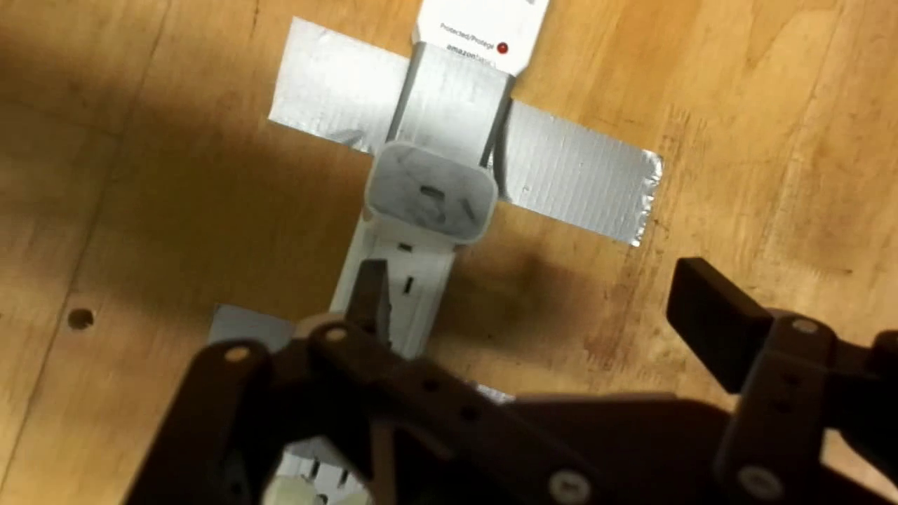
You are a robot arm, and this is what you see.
Check the length of the white charger block @ (431,195). Tell me briefly.
Answer: About 4.2cm, I think.
I'm about to grab the white charger block @ (431,195). How wide is it? Tell me briefly.
Answer: I'd put it at 2.7cm.
What's the z-distance of the white charger block @ (431,195) from the camera? Tell me briefly.
Answer: Looks like 16.8cm.
